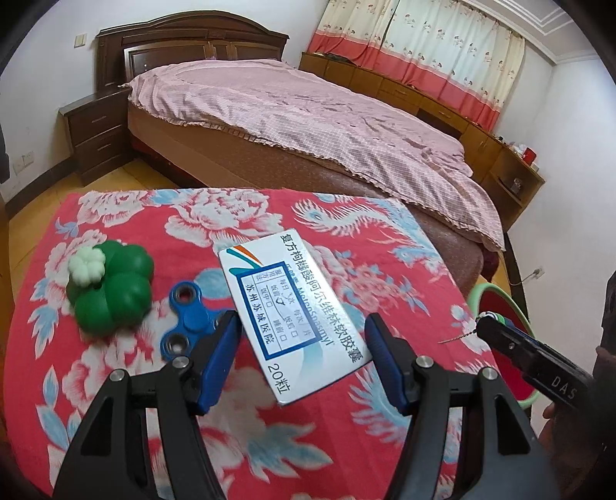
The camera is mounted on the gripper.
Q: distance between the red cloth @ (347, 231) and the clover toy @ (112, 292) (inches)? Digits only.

10.5

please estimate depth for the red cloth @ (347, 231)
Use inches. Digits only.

11.7

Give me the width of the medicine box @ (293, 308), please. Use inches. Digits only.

1.9

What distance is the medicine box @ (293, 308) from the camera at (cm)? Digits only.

11.1

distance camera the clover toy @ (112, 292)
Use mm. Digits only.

138

